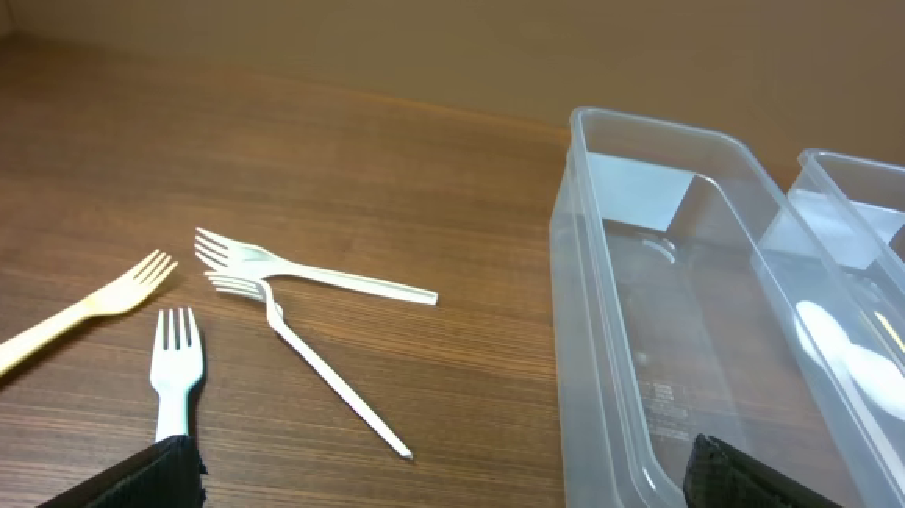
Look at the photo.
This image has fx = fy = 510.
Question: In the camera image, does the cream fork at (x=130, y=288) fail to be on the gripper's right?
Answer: yes

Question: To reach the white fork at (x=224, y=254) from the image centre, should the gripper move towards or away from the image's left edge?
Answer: towards

